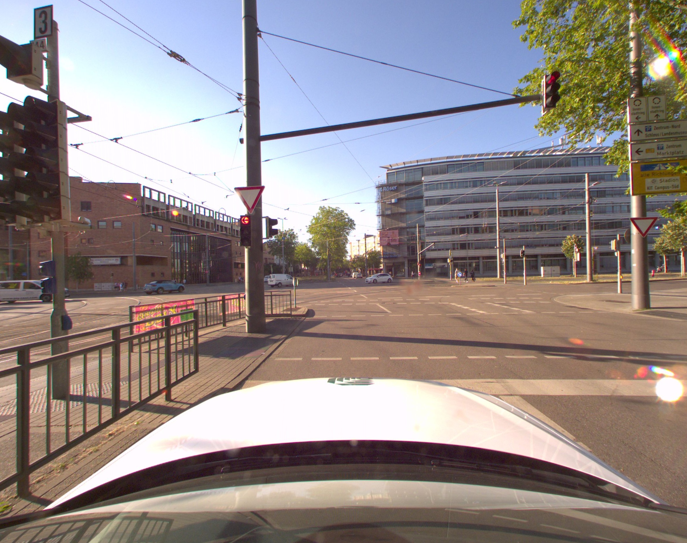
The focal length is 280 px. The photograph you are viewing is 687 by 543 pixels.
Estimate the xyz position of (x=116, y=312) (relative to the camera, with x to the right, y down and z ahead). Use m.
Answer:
(-11.68, 2.07, 14.40)

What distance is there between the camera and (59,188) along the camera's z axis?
3.11 m

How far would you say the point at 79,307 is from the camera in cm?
1825

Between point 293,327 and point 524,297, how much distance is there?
14.1m

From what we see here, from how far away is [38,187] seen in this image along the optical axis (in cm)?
330

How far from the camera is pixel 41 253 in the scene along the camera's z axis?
2154 inches

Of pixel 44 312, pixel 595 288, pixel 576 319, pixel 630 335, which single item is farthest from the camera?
pixel 595 288

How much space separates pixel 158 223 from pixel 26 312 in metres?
48.9

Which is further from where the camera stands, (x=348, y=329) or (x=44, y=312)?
(x=44, y=312)

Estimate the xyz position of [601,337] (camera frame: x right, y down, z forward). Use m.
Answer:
(5.88, 1.49, 6.25)

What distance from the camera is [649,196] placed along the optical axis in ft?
36.7

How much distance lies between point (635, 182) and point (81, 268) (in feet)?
217

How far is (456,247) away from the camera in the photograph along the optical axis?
58.8 metres

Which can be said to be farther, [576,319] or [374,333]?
[576,319]

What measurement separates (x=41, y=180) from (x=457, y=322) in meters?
9.05

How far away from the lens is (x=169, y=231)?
61.2 m

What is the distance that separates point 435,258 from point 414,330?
57.6 meters

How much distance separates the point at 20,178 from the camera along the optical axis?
344cm

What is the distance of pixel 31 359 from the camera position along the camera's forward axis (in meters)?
5.85

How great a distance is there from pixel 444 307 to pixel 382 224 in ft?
178

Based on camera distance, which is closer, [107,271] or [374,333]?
[374,333]

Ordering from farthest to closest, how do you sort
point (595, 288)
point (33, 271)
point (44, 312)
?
point (33, 271) > point (595, 288) > point (44, 312)

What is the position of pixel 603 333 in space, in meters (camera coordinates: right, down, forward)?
(6.35, 1.49, 6.67)
